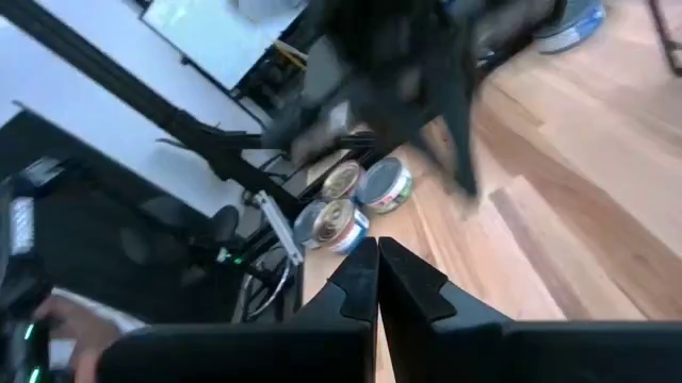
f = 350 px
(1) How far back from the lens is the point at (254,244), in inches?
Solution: Its depth is about 30.3 inches.
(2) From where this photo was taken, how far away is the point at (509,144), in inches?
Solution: The camera is 16.8 inches from the point at (509,144).
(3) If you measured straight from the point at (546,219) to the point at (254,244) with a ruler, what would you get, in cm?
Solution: approx 59.6 centimeters
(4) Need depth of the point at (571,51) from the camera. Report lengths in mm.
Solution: It's 446 millimeters away.
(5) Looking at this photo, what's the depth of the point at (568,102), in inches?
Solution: About 15.8 inches.
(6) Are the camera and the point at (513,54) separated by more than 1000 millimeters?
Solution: No.
